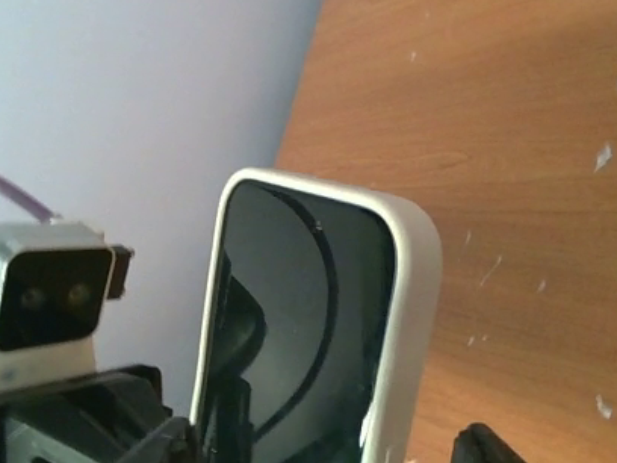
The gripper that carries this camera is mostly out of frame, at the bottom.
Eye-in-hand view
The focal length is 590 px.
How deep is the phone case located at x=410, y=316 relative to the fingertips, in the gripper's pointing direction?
The phone case located at x=410, y=316: 1.0 in.

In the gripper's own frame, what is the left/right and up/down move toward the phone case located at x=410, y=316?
0.6 in to the right and 0.3 in up to line up with the phone case located at x=410, y=316.

